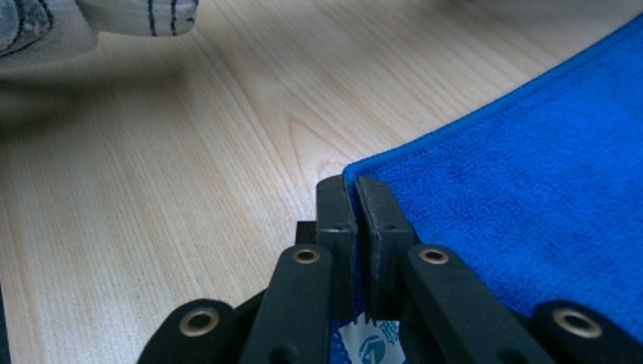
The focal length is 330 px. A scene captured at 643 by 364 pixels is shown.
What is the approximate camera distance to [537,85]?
0.518ft

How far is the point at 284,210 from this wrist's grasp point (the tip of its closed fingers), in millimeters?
31

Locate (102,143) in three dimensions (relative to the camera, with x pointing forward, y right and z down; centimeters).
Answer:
(15.3, -10.2, -1.8)

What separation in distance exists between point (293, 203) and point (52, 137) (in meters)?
0.123

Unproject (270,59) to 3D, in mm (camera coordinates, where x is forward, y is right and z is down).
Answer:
(175, -27, -65)

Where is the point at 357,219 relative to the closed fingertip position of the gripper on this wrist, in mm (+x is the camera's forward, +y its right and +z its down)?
(-20, 1, 4)

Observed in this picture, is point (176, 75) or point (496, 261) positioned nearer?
point (496, 261)

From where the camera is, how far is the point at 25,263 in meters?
0.126

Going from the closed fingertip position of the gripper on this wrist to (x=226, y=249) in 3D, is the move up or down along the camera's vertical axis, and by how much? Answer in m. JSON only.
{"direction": "down", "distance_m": 0.019}

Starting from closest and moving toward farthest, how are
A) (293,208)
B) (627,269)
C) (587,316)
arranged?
(587,316), (627,269), (293,208)

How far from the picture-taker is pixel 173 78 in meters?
0.172

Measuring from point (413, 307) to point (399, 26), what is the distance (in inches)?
6.44

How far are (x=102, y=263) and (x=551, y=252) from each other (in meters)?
0.155

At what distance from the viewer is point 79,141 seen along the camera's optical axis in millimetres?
154

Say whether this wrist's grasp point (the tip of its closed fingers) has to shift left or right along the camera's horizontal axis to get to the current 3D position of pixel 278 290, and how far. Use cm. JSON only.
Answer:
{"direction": "left", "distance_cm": 1.7}

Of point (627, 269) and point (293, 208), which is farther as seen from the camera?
point (293, 208)

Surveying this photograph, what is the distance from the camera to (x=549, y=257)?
0.097 m

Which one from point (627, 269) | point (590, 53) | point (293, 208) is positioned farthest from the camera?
point (590, 53)

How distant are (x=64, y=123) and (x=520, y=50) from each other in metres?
0.233

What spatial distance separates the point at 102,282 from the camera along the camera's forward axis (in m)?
0.121

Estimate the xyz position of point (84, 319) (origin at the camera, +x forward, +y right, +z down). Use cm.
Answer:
(11.5, -8.3, 4.9)

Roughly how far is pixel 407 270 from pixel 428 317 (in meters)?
0.012

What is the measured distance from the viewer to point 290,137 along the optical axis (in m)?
0.150

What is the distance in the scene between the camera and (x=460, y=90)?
0.521ft

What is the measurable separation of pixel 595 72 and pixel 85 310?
0.798 feet

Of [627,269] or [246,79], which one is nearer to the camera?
[627,269]

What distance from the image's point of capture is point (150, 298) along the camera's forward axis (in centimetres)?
11.8
